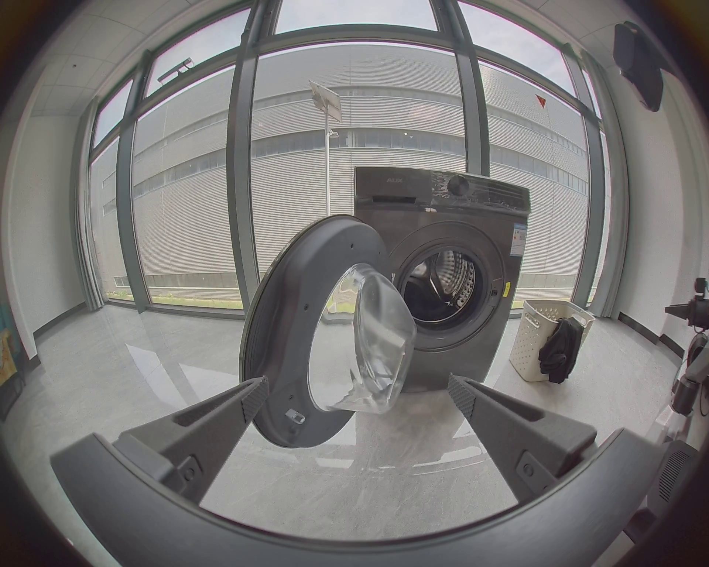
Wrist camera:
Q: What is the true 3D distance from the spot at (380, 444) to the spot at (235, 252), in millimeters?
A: 1261 millimeters
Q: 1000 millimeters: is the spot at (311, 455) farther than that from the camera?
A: Nope
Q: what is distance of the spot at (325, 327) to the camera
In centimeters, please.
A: 26.5 centimeters
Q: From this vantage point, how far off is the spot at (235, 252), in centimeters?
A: 109.8 centimeters
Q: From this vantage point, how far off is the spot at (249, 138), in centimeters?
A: 98.3 centimeters
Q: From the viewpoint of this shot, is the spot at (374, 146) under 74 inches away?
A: Yep
